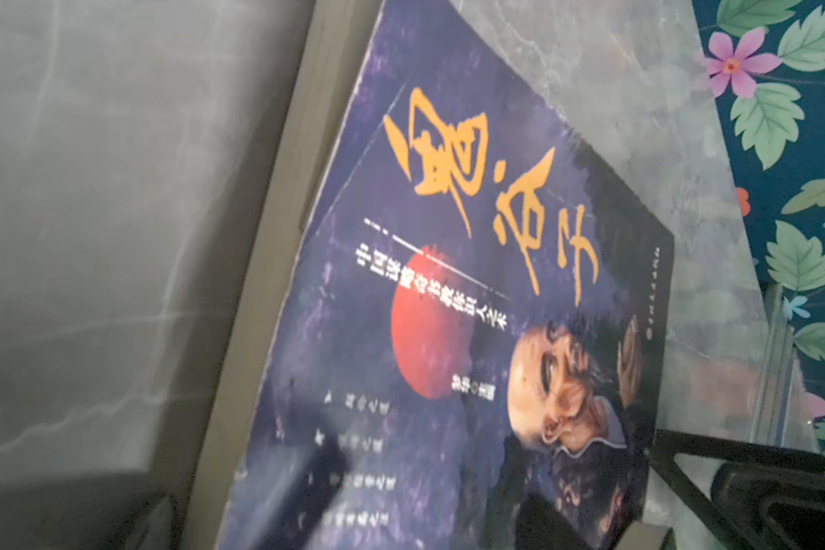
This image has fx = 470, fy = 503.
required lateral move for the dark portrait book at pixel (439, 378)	Right.
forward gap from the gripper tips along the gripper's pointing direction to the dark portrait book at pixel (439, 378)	4.1 cm.
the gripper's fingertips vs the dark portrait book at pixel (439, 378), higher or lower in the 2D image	Lower.
